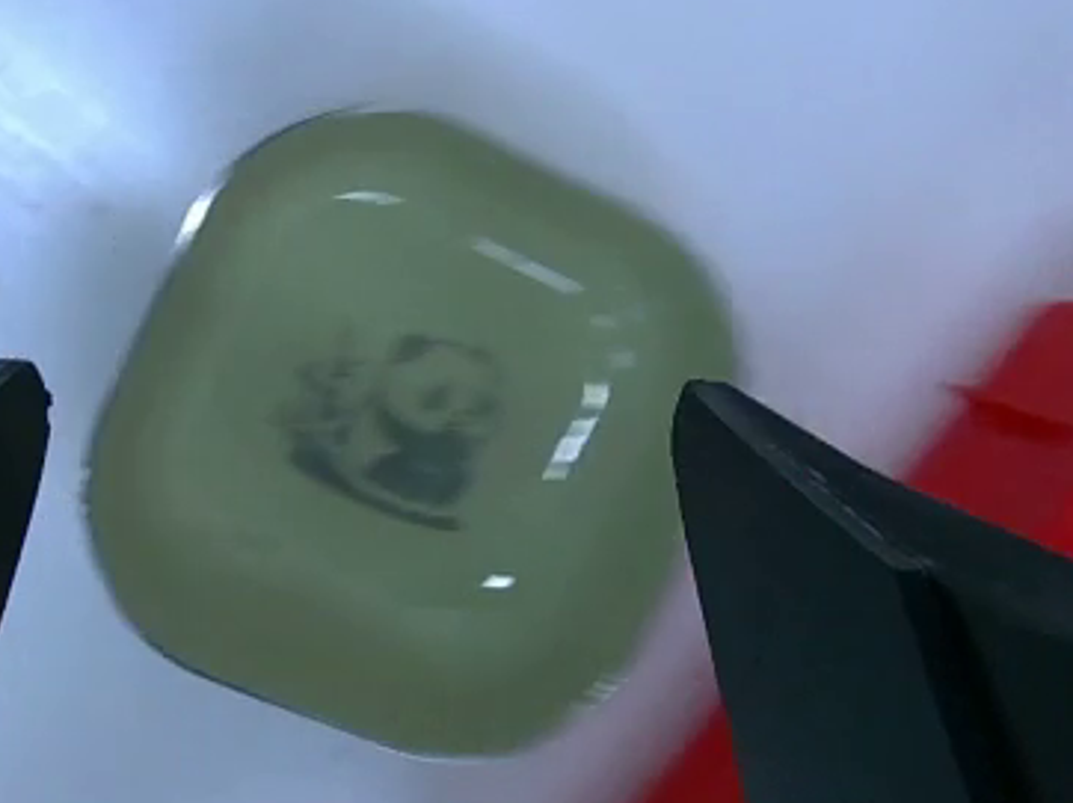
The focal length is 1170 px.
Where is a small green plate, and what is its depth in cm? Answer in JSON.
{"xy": [383, 499], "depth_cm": 31.2}
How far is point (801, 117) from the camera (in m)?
0.324
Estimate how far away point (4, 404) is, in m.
0.138
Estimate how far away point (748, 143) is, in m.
0.322
